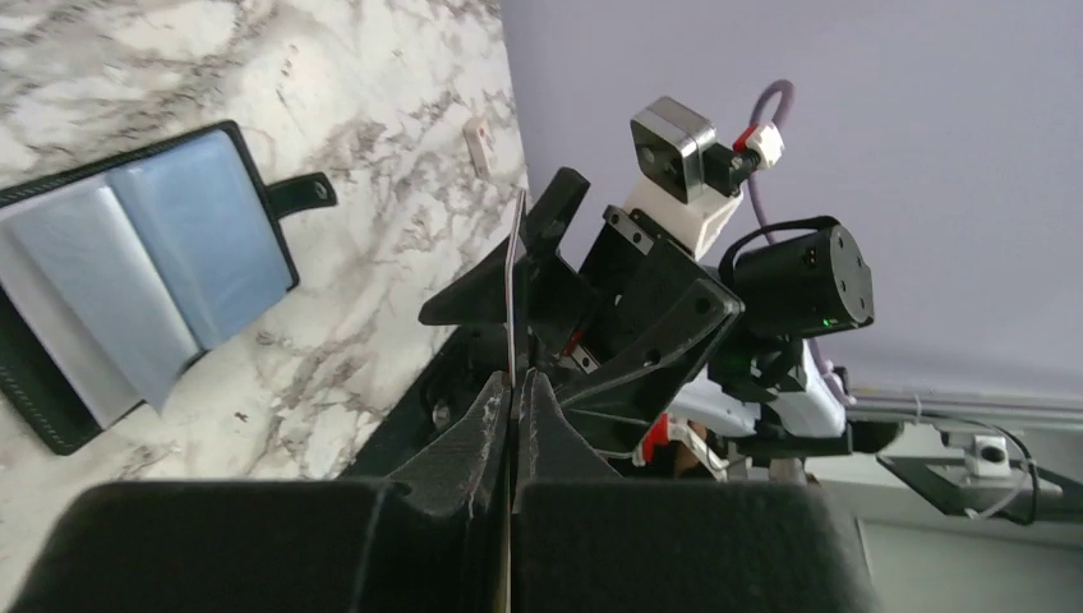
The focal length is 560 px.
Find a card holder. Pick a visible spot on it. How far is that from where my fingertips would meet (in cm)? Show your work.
Where the fingertips would meet: pixel (519, 383), depth: about 14.9 cm
Card holder: pixel (148, 262), depth: about 25.4 cm
Ahead = object depth - fingertip depth = 25.4 - 14.9 = 10.5 cm
Right of the fingertips: about -17.8 cm
Down from the fingertips: about -4.2 cm
Distance = sqrt(ahead^2 + right^2 + down^2) = sqrt(10.5^2 + (-17.8)^2 + (-4.2)^2) = 21.1 cm
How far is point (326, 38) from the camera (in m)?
0.38
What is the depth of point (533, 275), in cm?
33.3
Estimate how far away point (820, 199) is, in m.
0.69
